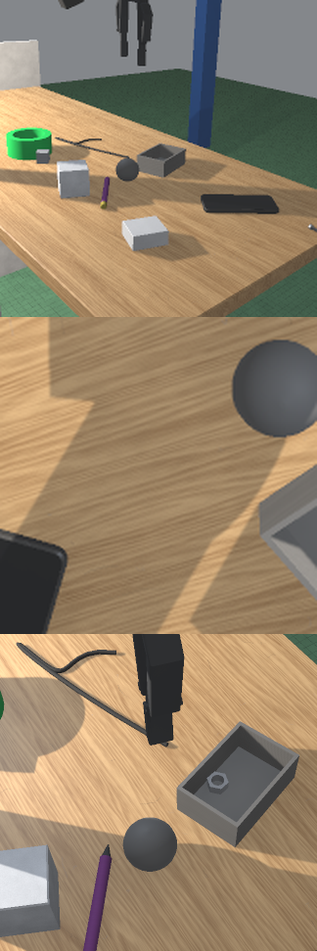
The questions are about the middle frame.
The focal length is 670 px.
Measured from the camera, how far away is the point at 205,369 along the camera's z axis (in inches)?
14.44

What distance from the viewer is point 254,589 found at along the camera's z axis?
16.74 inches

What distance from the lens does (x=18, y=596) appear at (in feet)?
1.433

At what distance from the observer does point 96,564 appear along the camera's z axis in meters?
0.430

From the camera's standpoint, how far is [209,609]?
17.17 inches

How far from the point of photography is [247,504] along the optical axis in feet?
1.312
